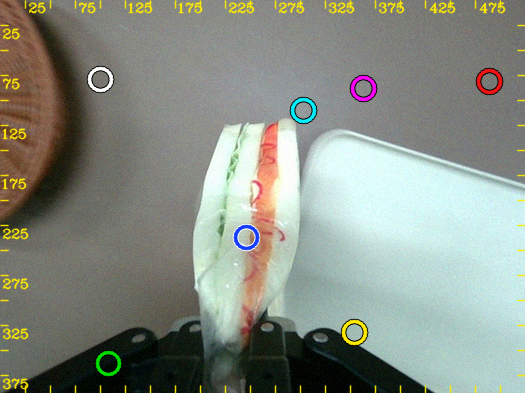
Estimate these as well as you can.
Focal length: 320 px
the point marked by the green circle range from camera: 9.7 centimetres
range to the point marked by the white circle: 36.2 centimetres
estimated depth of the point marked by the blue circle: 14.3 centimetres
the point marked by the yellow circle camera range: 36.7 centimetres
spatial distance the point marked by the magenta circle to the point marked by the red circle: 12.5 centimetres
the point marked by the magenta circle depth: 33.6 centimetres
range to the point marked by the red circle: 32.2 centimetres
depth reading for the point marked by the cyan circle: 34.5 centimetres
